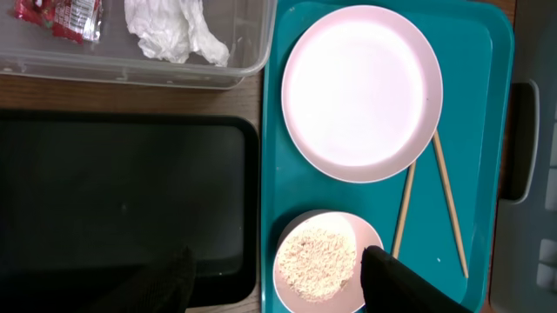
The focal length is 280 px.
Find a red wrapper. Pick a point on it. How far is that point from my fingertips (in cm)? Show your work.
Where the fingertips would meet: at (276, 257), depth ~ 9.5 cm
Red wrapper: at (70, 16), depth ~ 24.1 cm
Forward = object depth - fingertip depth = 24.1 - 9.5 = 14.6 cm
Right of the fingertips ~ -17.9 cm
Down from the fingertips ~ -15.5 cm
Straight-line distance = sqrt(forward**2 + right**2 + down**2) = sqrt(14.6**2 + (-17.9)**2 + (-15.5)**2) = 27.8 cm
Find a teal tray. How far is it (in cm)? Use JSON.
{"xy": [466, 29], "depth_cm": 34.1}
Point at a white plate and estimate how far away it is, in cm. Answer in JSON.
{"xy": [362, 81], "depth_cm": 31.8}
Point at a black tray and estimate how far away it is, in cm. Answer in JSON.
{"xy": [126, 186], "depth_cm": 28.5}
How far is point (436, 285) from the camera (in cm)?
37.3
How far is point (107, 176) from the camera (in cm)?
28.0
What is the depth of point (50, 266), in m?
0.28
